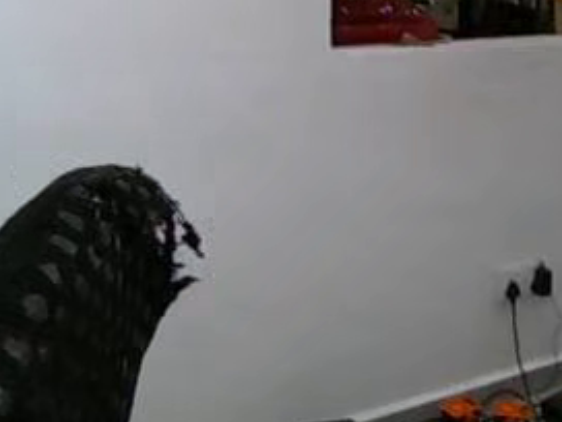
**Question:** Looking at this photo, what's the depth of the surface at 56,352?
**Answer:** Around 7.4 centimetres.

**Question:** distance camera the surface at 122,323
**Answer:** The depth is 8.6 centimetres.

**Question:** Give an estimate of the distance between the surface at 56,352 and the surface at 65,336.
**Answer:** Best guess: 0.2 centimetres.

**Question:** Camera-to-surface at 60,367 range?
**Answer:** Depth: 7.4 centimetres.

**Question:** At what distance from the camera does the surface at 63,234 appear?
**Answer:** 8.3 centimetres or so.

**Question:** Distance of the surface at 122,323 relative to the surface at 63,234?
**Answer:** It comes to 1.1 centimetres.

**Question:** what is distance of the surface at 65,336 to the camera
**Answer:** I'd estimate 7.6 centimetres.

